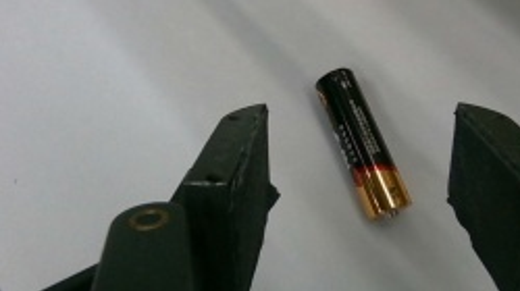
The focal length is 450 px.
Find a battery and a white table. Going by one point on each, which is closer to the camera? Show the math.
Battery: pixel (362, 144), depth ≈ 14.4 cm
White table: pixel (40, 19), depth ≈ 17.7 cm
Compare the depths: 14.4 < 17.7
Closer: battery
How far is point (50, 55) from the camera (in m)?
0.171
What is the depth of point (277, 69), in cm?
16.6
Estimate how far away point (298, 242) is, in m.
0.141
